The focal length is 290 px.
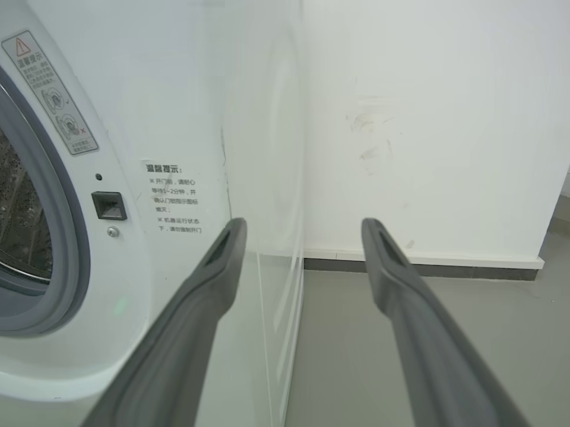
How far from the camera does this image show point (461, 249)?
833mm

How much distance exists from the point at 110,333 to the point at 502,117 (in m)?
0.876

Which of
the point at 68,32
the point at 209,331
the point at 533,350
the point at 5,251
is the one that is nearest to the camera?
the point at 209,331

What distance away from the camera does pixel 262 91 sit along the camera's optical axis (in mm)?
264

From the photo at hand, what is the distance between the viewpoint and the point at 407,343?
0.073 m

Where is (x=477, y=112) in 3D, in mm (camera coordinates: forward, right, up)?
(685, 470, 246)

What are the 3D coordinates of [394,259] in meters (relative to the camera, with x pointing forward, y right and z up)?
(0.093, 0.035, -0.015)

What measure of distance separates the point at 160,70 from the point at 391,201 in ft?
2.455

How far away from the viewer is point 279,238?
39.6cm

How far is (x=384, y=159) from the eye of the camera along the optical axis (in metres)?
0.769

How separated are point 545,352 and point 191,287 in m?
0.875

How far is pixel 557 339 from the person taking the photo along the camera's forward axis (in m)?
0.648

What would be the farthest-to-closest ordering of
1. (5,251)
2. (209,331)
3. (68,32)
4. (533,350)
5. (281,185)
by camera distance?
(533,350)
(5,251)
(281,185)
(68,32)
(209,331)

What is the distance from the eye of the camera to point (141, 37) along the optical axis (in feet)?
0.503

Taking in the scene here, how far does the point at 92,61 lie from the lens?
0.163 m

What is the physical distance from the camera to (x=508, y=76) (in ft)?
2.106

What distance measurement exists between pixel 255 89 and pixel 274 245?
0.178 metres

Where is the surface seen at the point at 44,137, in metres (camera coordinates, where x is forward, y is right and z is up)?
(0.215, -0.174, 0.055)

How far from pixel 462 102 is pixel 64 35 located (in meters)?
0.778

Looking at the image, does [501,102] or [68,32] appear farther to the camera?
[501,102]

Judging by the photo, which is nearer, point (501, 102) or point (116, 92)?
point (116, 92)

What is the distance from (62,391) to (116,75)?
0.376m
